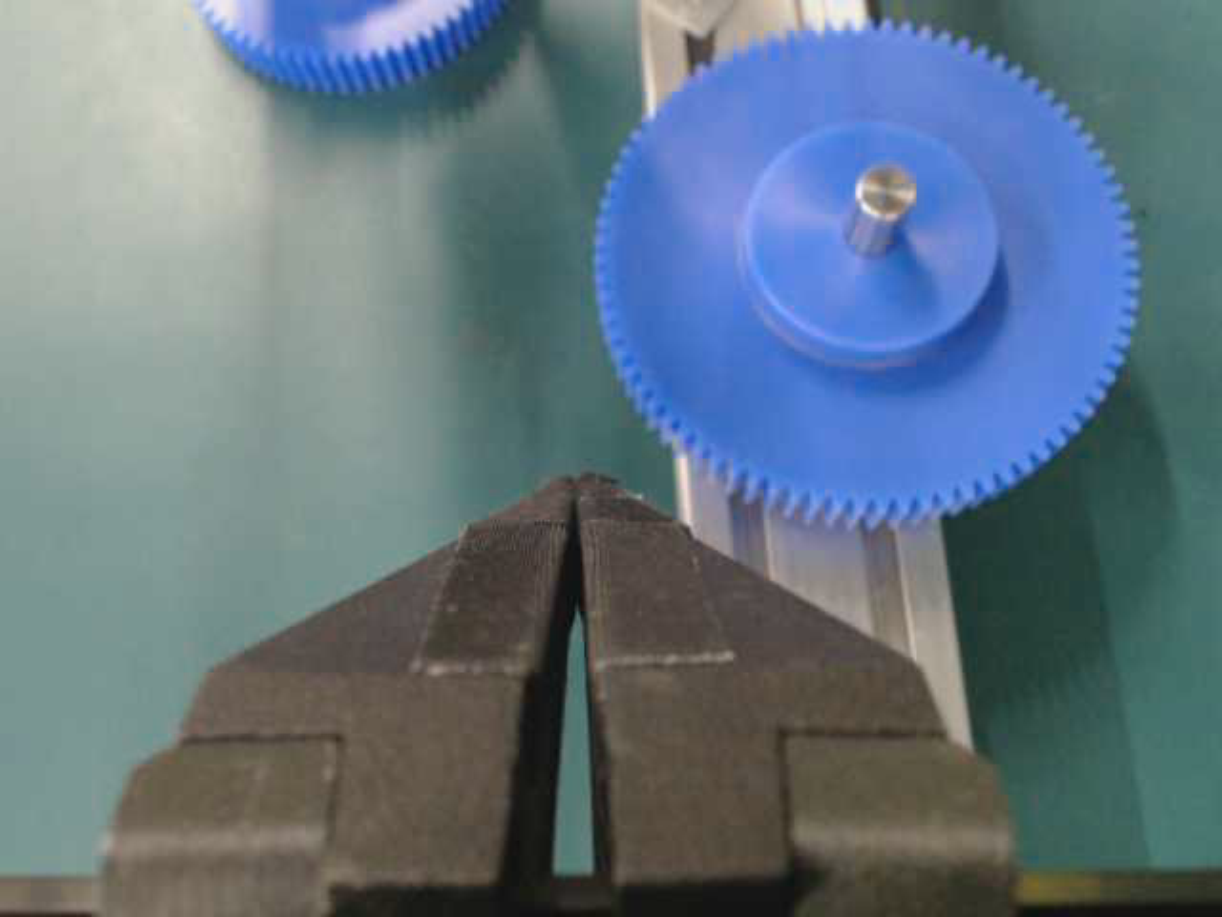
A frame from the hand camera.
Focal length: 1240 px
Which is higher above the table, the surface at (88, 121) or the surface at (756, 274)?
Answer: The surface at (756, 274)
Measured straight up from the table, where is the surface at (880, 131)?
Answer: 63 mm
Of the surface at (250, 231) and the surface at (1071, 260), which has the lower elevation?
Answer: The surface at (250, 231)
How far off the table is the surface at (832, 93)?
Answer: 54 mm
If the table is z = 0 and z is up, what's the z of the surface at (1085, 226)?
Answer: 53 mm
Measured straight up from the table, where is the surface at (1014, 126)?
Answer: 54 mm
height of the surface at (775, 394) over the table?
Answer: 51 mm
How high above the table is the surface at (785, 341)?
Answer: 52 mm
